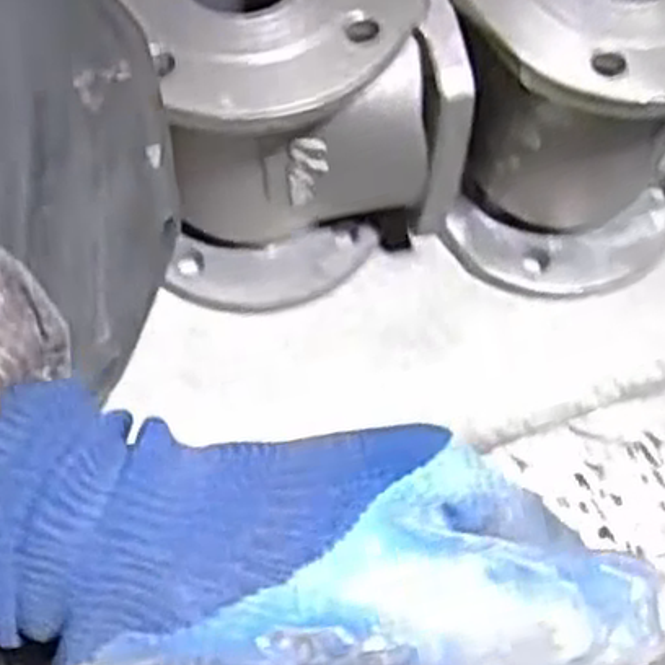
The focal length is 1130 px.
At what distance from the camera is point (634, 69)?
1.878ft

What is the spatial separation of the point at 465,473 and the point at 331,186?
0.447 meters

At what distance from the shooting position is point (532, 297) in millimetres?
738

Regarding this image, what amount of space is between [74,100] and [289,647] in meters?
0.158

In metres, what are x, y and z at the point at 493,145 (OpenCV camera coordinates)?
(0.097, -0.111, 0.710)

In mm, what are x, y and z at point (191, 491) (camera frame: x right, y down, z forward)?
(-28, 32, 223)

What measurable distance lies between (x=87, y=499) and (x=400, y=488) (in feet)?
0.199

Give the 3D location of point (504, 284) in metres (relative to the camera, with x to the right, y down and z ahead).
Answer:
(0.109, -0.029, 0.738)

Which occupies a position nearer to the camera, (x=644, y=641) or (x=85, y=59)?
(x=644, y=641)

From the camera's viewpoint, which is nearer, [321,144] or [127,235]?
[127,235]

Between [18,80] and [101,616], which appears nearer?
[101,616]

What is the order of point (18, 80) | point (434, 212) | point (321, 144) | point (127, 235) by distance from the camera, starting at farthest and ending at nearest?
1. point (434, 212)
2. point (321, 144)
3. point (127, 235)
4. point (18, 80)

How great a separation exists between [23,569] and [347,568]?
0.063 meters

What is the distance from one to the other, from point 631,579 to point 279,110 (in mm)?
378

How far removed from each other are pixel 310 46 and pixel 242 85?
0.041m

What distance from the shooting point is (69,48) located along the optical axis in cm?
29.0

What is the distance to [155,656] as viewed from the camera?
8.38 inches

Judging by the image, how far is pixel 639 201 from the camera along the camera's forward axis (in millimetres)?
743

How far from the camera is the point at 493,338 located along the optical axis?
0.739m

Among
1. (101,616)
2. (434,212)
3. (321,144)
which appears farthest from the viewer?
(434,212)

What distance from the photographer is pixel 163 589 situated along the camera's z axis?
20.7 cm

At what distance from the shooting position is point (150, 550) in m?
0.210

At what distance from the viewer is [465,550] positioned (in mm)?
216
